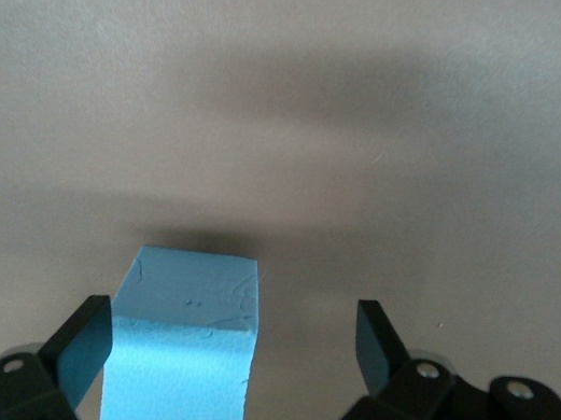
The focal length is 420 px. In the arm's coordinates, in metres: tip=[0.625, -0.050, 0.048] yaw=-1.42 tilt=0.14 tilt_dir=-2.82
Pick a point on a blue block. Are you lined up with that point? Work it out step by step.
Blue block: at (184, 306)
Where the gripper would land: (234, 323)
Gap right in the image ≈ -0.019 m
Gap up in the image ≈ 0.007 m
Image right, in the arm's axes = (cos(yaw), sin(yaw)) = (cos(-1.42), sin(-1.42)) = (0.150, -0.989)
Image up, in the arm's axes = (-sin(yaw), cos(yaw)) = (0.989, 0.150)
Move = gap right × image right + gap up × image up = -0.019 × (0.150, -0.989) + 0.007 × (0.989, 0.150) = (0.004, 0.020) m
New position = tip + move = (0.625, -0.050) + (0.004, 0.020) = (0.629, -0.030) m
Distance to move = √(0.004² + 0.020²) = 0.02040 m
Lined up (within 0.02 m)? 0.02040 ≥ 0.02, so no
